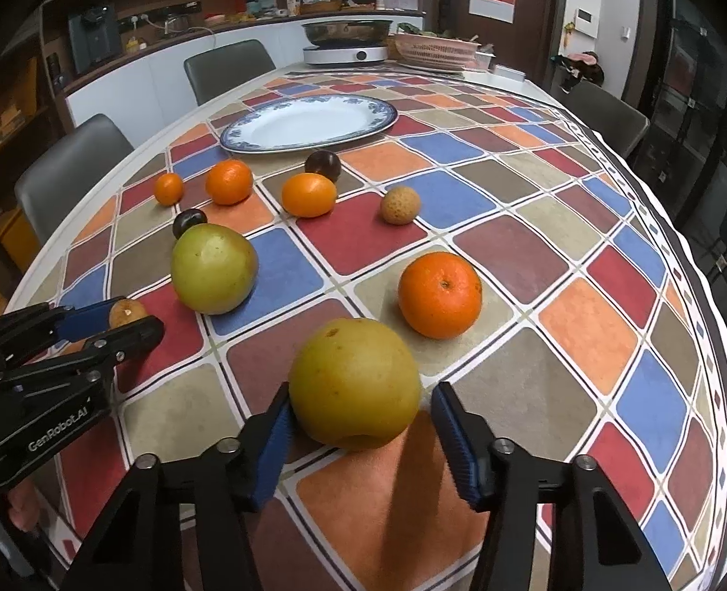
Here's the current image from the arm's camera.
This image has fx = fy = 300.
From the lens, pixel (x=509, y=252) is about 0.183m away.
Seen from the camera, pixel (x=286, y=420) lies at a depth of 0.100m.
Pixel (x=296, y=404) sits 0.097m from the camera.
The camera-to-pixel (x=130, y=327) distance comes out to 0.121m.
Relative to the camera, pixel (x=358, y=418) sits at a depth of 0.087m.
